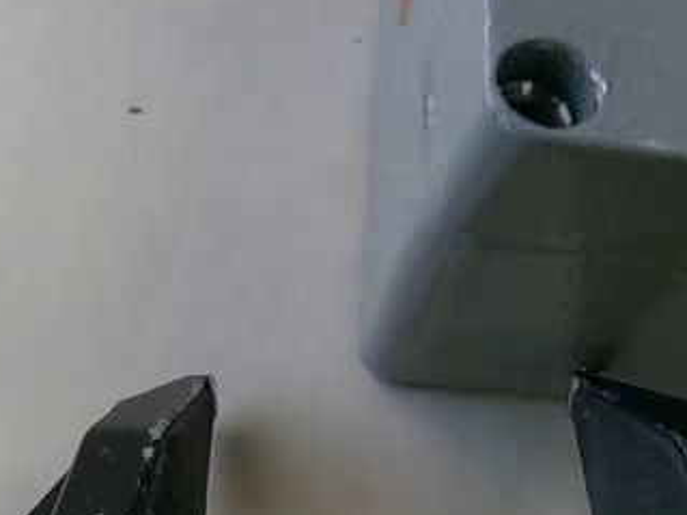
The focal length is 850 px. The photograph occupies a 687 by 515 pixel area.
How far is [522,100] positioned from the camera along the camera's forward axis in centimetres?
6.4

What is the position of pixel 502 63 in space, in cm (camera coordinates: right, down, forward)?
(1.1, -1.4, 6.3)

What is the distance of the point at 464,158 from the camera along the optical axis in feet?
0.215

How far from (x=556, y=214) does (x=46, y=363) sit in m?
0.066

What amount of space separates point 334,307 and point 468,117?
0.160 feet

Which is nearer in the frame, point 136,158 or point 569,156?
point 569,156

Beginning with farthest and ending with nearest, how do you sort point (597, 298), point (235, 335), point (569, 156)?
point (235, 335) → point (597, 298) → point (569, 156)

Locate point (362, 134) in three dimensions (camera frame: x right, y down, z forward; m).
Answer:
(0.003, -0.017, 0.124)

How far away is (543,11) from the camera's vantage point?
0.065 metres

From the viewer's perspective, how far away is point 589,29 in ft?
0.212

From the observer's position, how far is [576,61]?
0.063 meters

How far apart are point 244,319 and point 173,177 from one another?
24mm

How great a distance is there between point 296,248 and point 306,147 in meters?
0.017

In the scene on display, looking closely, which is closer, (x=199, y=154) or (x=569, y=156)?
(x=569, y=156)

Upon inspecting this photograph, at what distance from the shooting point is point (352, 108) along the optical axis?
0.126 meters

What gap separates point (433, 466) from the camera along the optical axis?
0.345 feet

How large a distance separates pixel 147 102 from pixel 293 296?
0.036 m

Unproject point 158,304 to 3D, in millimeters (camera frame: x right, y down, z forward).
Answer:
(-24, 6, 107)

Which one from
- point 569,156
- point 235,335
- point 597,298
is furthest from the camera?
point 235,335

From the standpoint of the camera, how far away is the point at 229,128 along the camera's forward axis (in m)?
0.121

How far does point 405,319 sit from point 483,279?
0.048 feet

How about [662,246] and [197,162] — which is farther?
[197,162]

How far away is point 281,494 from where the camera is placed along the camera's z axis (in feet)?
0.332
